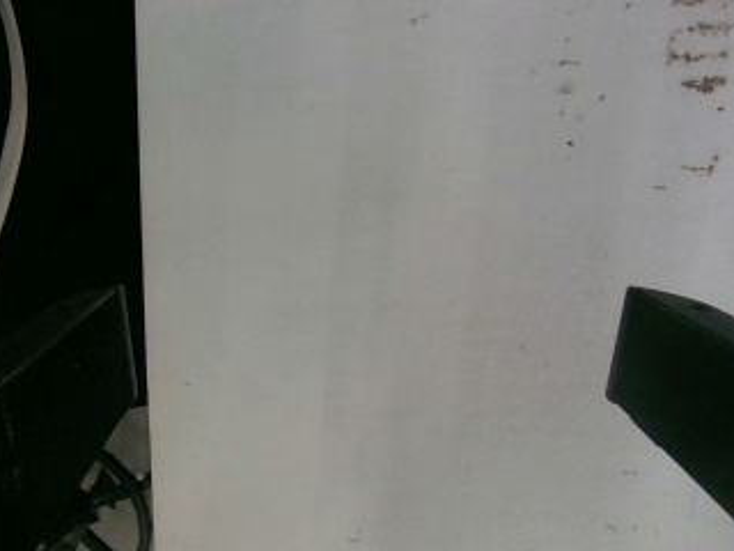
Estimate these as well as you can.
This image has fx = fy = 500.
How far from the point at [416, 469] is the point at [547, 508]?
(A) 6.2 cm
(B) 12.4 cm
A

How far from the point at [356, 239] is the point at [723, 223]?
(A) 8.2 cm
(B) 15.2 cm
B

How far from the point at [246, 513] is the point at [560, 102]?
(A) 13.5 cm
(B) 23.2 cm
B

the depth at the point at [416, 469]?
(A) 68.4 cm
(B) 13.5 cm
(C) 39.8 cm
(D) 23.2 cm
D

